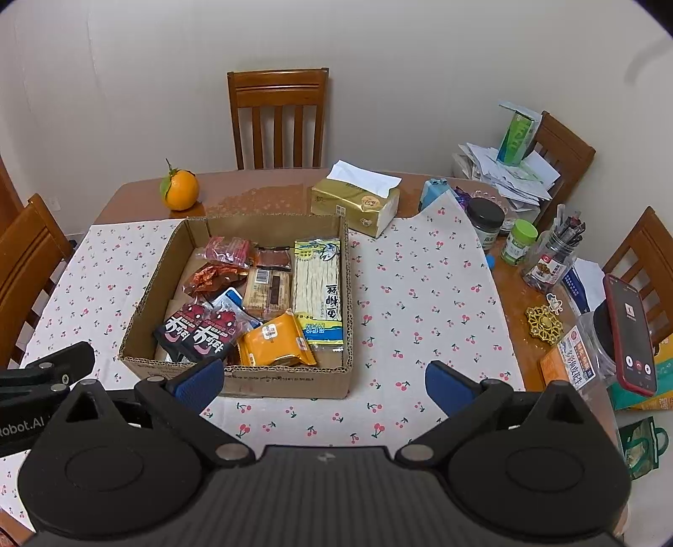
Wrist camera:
The direct distance between the cardboard box seen at <260, 380> and the surface at <301, 419> works out to 7.3 centimetres.
Relative to the camera, the cardboard box seen at <260, 380> is deeper than the surface at <423, 482> by 25.4 centimetres.
The estimated depth of the surface at <149, 223> from the camera is 54.0 centimetres.
Relative to the camera, the surface at <512, 357> sits at a depth of 38.2 centimetres.
Of the two, the surface at <520, 74> and the surface at <301, 419>, the farther is the surface at <520, 74>.
The depth of the surface at <322, 367> is 35.4 centimetres.
As the crow flies, the surface at <512, 357> to the surface at <322, 367> is 27.1 centimetres.
